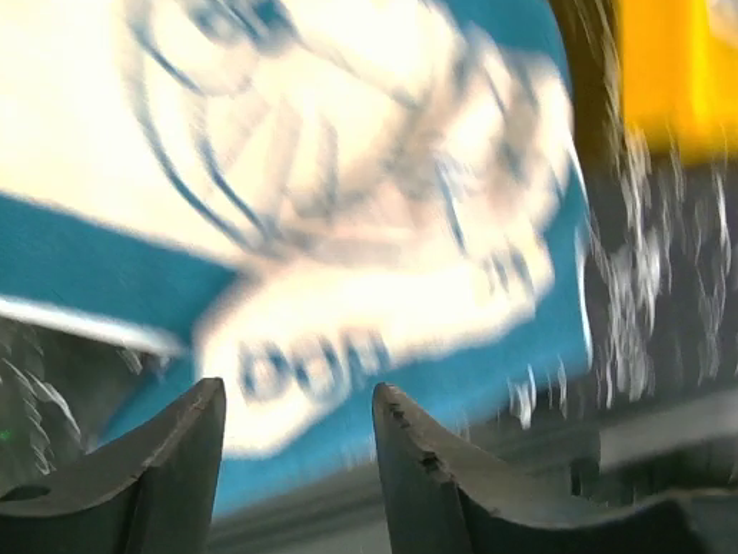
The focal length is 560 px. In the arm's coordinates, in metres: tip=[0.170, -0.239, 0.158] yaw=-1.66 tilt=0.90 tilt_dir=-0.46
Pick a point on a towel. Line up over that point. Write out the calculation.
Towel: at (305, 191)
Spot straight below the gripper: (177, 351)
Offset right in the picture ~ 0.069 m
Offset up in the picture ~ 0.088 m
Picture right, in the arm's axes = (cos(yaw), sin(yaw)) = (cos(-1.66), sin(-1.66)) = (-0.089, -0.996)
Picture up, in the arm's axes = (-sin(yaw), cos(yaw)) = (0.996, -0.089)
Move = offset right * picture right + offset up * picture up = 0.069 * (-0.089, -0.996) + 0.088 * (0.996, -0.089) = (0.082, -0.077) m
Goal = tip + move = (0.170, -0.239) + (0.082, -0.077) = (0.252, -0.316) m
Distance to move = sqrt(0.082**2 + (-0.077)**2) = 0.112 m
Already lined up (within 0.02 m)? 0.112 >= 0.02, so no
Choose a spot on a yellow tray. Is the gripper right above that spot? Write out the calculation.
Yellow tray: at (690, 83)
Spot straight below the gripper: (177, 351)
Offset right in the picture ~ 0.330 m
Offset up in the picture ~ 0.176 m
Picture right, in the arm's axes = (cos(yaw), sin(yaw)) = (cos(-1.66), sin(-1.66)) = (-0.089, -0.996)
Picture up, in the arm's axes = (-sin(yaw), cos(yaw)) = (0.996, -0.089)
Move = offset right * picture right + offset up * picture up = 0.330 * (-0.089, -0.996) + 0.176 * (0.996, -0.089) = (0.146, -0.344) m
Goal = tip + move = (0.170, -0.239) + (0.146, -0.344) = (0.316, -0.583) m
Distance to move = sqrt(0.146**2 + (-0.344)**2) = 0.374 m
Lined up (within 0.02 m)? 0.374 >= 0.02, so no
